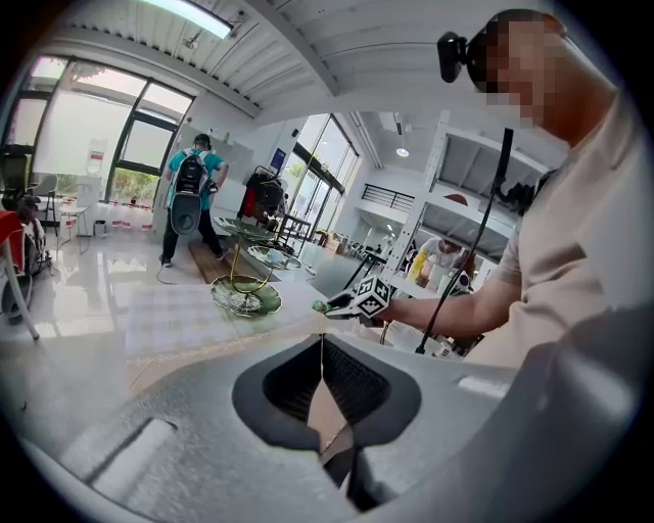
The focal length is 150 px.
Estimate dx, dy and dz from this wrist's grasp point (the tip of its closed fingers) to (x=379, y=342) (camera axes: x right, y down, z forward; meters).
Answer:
(0.229, 0.303, 0.479)

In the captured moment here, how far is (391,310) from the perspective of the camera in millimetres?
401

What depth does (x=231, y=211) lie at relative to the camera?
253.7 centimetres

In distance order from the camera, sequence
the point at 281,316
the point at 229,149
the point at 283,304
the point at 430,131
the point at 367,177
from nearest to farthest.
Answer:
the point at 281,316 → the point at 283,304 → the point at 229,149 → the point at 430,131 → the point at 367,177

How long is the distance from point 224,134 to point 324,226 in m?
4.745

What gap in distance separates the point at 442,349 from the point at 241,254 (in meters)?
2.685

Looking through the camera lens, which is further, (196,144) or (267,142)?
(267,142)

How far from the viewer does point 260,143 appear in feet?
8.908

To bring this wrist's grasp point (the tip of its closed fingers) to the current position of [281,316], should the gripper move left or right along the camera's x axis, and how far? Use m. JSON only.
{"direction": "left", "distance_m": 0.161}

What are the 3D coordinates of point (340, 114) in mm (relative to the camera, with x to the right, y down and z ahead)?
(553, -4673, 3931)

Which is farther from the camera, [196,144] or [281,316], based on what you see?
[196,144]

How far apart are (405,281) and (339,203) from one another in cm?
605.6

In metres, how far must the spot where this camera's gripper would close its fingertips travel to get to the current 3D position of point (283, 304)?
0.544

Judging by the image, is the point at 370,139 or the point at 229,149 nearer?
the point at 229,149

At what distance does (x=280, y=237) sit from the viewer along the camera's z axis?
385.4 cm

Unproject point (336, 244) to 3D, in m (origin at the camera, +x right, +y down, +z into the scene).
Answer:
(0.507, -0.561, 6.026)

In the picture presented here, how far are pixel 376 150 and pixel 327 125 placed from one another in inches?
94.60

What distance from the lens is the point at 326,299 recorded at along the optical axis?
80.2 centimetres

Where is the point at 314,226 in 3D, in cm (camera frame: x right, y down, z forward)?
(-35.9, -123.4, 575.4)

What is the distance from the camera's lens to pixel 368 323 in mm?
425

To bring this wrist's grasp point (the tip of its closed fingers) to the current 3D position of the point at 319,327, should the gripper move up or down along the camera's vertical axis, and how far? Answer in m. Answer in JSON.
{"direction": "down", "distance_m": 0.206}

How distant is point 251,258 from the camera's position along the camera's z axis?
223.8cm

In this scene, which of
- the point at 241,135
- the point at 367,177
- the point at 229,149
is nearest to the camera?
the point at 229,149

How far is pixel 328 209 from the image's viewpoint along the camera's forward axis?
6051 millimetres

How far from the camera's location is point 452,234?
3.114 ft

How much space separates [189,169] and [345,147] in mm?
5740

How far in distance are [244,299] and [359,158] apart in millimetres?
7191
